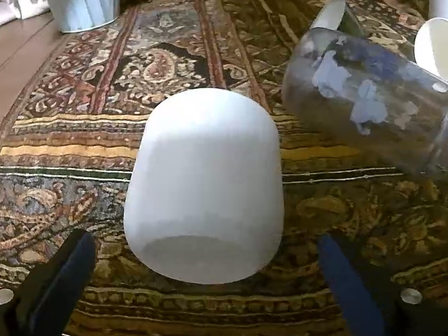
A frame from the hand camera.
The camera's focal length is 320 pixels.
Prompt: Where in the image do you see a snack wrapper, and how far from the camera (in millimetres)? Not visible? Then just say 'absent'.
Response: absent

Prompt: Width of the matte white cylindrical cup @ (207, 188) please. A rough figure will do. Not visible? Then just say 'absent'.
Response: around 61 mm

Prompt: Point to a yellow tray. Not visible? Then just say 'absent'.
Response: absent

